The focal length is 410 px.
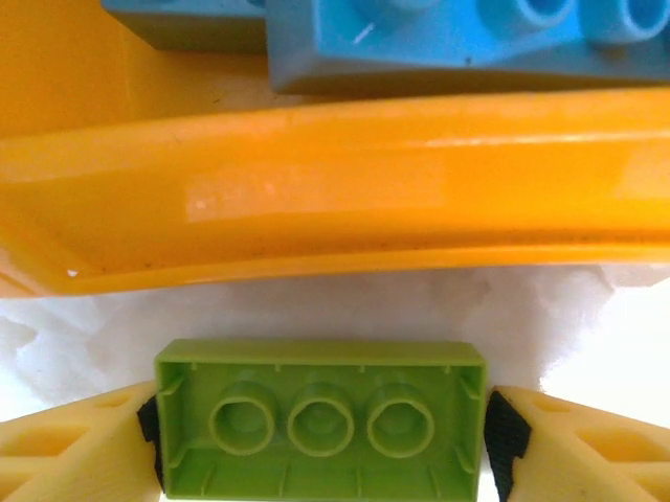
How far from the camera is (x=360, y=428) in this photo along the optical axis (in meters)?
0.087

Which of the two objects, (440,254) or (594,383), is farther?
(594,383)

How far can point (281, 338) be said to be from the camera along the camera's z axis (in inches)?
3.65

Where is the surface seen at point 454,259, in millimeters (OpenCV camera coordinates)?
(18, 1, 57)

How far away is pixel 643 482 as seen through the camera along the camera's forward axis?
0.189 feet

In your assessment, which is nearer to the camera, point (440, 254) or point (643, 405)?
point (440, 254)

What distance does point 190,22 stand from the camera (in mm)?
65

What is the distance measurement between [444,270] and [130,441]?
69 millimetres

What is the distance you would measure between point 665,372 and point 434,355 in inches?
2.23

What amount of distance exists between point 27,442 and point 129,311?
31 millimetres

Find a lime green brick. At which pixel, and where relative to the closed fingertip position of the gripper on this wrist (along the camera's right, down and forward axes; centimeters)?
[319, 418], offset (-0.3, 0.0, -0.8)

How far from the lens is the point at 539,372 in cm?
9.3

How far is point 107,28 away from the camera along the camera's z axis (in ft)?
0.257

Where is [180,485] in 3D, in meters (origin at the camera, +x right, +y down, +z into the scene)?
(-0.031, 0.049, 0.086)

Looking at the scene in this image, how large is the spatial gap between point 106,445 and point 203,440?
0.028m

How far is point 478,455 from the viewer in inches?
3.21

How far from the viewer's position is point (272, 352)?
8.3 centimetres

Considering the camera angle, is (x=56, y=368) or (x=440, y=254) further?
(x=56, y=368)
